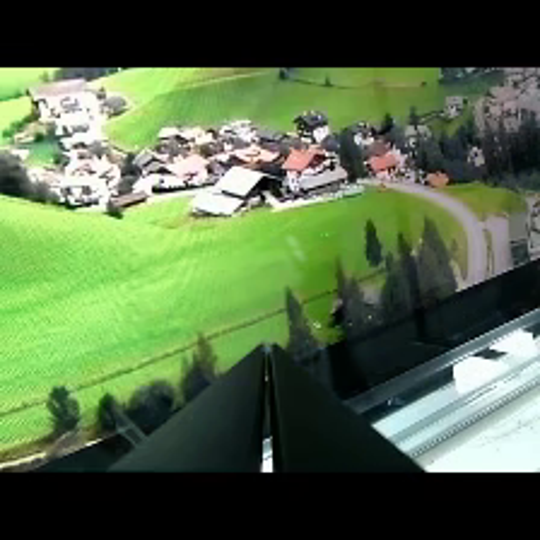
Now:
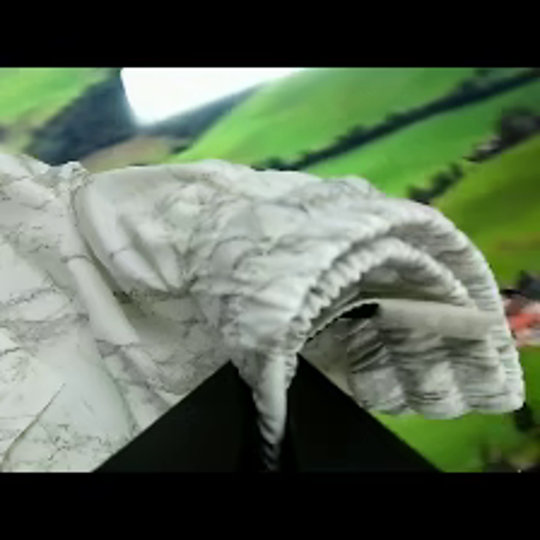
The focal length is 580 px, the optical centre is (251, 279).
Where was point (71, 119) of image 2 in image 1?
out of view
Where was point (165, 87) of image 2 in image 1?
out of view
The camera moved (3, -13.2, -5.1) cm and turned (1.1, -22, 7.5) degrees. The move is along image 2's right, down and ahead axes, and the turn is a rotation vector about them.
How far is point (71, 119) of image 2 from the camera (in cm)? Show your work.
In image 1: out of view, so can't triangulate
Depth ≈ 34.3 cm
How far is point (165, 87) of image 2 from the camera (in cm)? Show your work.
In image 1: out of view, so can't triangulate
Depth ≈ 35.1 cm
